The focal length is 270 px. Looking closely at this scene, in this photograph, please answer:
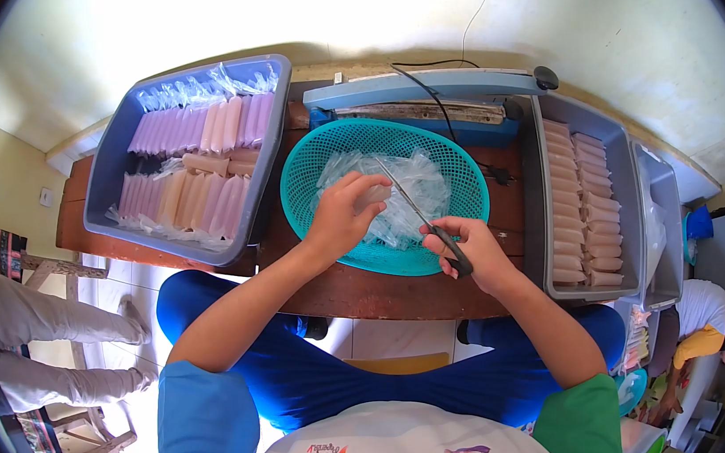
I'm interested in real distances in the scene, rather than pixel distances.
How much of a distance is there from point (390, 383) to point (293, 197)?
389 millimetres

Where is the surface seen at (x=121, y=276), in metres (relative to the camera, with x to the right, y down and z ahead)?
(-1.015, 0.202, 0.785)

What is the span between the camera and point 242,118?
0.452m

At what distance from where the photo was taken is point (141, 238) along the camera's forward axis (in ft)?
1.101

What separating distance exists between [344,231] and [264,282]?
116mm

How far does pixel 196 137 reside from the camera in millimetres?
458

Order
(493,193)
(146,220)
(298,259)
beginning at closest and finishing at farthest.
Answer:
(298,259) < (146,220) < (493,193)

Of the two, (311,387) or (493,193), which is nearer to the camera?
(311,387)

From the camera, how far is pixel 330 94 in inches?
15.20

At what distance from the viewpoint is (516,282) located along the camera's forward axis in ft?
0.903

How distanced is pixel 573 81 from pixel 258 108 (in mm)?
680

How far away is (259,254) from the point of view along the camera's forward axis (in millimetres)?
489

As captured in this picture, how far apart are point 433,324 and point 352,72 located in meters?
0.682

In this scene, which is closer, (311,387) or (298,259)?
(298,259)

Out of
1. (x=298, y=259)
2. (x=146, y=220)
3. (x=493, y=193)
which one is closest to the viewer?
(x=298, y=259)

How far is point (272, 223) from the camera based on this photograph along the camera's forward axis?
495 mm

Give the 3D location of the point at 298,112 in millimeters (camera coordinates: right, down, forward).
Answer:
(-134, -239, 523)

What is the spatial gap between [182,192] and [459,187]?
50.7cm

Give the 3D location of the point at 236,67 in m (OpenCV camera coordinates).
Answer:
(-0.233, -0.297, 0.403)

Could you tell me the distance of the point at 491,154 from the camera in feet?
1.725

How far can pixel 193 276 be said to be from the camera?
1.232 ft

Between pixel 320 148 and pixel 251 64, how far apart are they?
21.4cm
